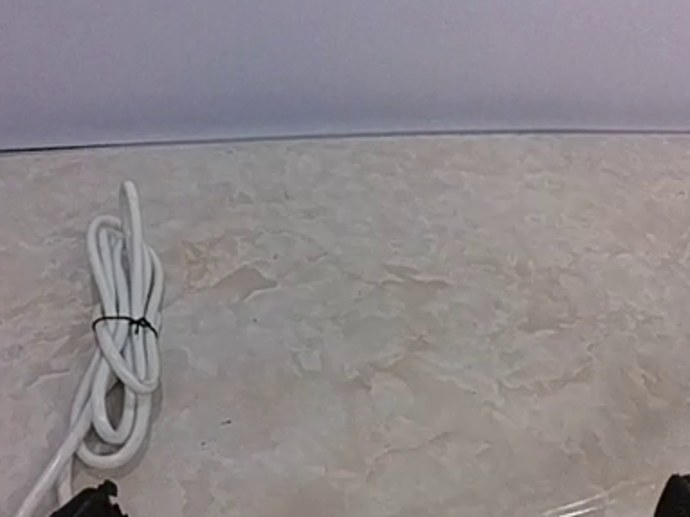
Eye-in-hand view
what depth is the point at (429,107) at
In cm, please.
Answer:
66.2 cm.
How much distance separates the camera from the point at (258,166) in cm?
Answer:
54.7 cm.
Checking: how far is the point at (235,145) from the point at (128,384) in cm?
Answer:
31.5 cm.
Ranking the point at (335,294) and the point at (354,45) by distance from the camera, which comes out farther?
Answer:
The point at (354,45).
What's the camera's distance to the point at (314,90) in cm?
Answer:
60.6 cm.
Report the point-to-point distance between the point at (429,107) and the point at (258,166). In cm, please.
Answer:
21.8 cm.
